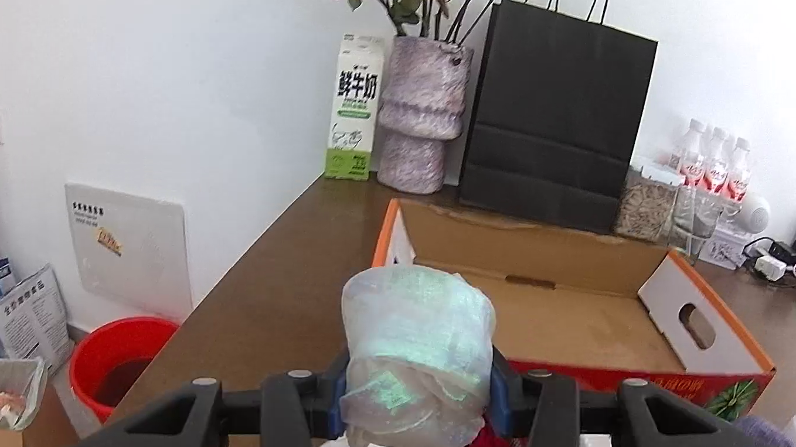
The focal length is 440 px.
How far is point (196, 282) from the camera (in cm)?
93.8
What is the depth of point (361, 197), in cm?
63.3
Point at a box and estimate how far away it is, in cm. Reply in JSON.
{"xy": [358, 85], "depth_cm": 63.3}
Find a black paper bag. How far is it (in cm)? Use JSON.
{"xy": [563, 85], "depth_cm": 59.4}
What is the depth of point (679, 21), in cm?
60.7
